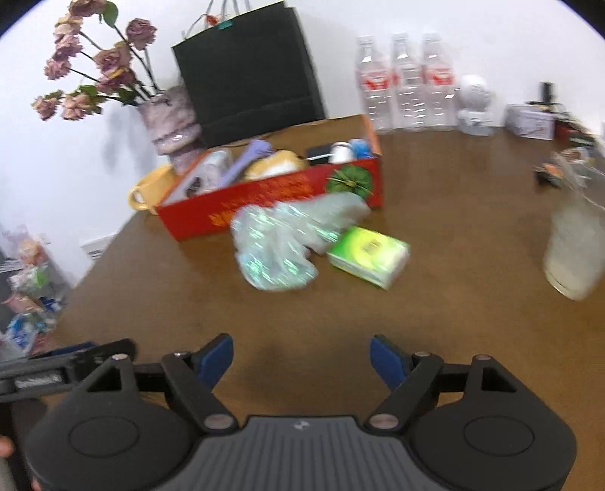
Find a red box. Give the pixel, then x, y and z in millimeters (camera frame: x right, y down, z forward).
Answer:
[264, 199], at (-51, -92, 348)

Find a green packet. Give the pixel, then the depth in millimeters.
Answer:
(368, 255), 260 millimeters

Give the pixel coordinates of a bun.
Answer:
(273, 164)

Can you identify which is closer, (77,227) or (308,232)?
(308,232)

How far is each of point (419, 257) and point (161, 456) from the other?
0.273 m

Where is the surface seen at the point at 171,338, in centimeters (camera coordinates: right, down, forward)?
(-14.4, 7.2, 27.4)

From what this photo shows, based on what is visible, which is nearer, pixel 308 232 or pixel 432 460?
pixel 432 460

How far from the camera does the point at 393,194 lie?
0.358 meters

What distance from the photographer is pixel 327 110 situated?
0.561 m

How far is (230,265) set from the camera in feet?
1.102

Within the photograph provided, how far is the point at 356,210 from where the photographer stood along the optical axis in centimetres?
27.4

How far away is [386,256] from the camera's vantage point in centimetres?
25.3

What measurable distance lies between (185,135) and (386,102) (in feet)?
1.447

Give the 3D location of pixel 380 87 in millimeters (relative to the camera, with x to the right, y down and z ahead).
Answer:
(150, -365, 455)

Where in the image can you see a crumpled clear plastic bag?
[280,241]

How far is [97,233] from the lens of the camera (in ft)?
3.156

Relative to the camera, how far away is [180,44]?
377 millimetres

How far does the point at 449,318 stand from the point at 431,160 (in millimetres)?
312

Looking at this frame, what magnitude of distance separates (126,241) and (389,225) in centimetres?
50.1

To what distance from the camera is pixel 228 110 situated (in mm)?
479

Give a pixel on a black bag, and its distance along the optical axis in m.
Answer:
[246,71], 0.417 m

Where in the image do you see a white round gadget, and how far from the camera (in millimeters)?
[474,103], 421 millimeters

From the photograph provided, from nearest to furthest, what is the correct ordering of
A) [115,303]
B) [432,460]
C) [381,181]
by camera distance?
1. [432,460]
2. [381,181]
3. [115,303]
